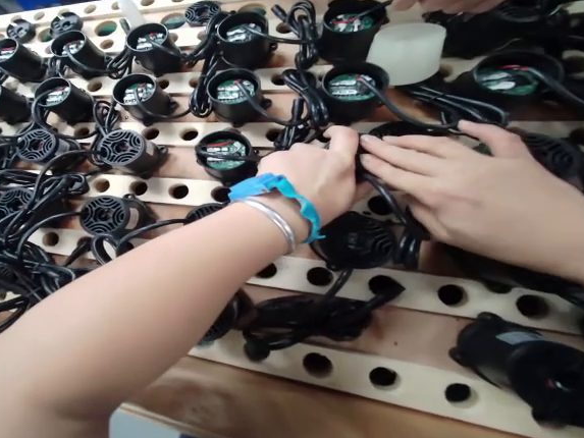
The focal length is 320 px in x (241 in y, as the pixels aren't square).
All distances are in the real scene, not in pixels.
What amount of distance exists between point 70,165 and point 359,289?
0.374 meters

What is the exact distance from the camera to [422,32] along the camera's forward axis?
0.328 metres

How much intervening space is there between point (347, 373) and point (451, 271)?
6.01 inches

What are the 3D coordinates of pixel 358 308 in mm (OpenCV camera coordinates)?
(53, 105, 367)

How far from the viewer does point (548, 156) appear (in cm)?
32.5

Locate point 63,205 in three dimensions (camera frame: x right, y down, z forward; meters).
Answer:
(-0.278, -0.013, 0.343)

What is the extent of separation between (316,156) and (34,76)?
465mm

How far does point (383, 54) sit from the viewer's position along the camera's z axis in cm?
33.8

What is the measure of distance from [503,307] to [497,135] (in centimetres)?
19.9

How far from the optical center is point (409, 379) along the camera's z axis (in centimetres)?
37.0

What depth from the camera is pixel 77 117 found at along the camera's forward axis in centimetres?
35.4

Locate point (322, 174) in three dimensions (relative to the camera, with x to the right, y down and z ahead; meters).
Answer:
(0.022, -0.047, 0.273)

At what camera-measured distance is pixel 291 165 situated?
0.889 feet

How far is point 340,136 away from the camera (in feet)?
0.983

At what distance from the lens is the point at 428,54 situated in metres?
0.343

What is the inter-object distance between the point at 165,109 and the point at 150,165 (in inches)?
3.90

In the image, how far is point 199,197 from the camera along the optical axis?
37.2 centimetres

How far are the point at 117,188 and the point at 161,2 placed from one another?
1.291ft
